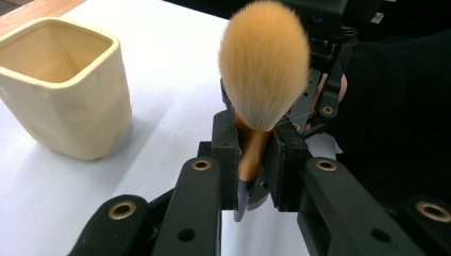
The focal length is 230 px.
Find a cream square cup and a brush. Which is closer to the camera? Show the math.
Cream square cup: pixel (65, 96), depth ~ 17.5 cm
Brush: pixel (264, 50), depth ~ 6.1 cm
Comparison: 6.1 < 17.5
Answer: brush
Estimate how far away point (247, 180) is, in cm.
10.1
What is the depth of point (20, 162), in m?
0.238
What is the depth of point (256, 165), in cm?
9.7
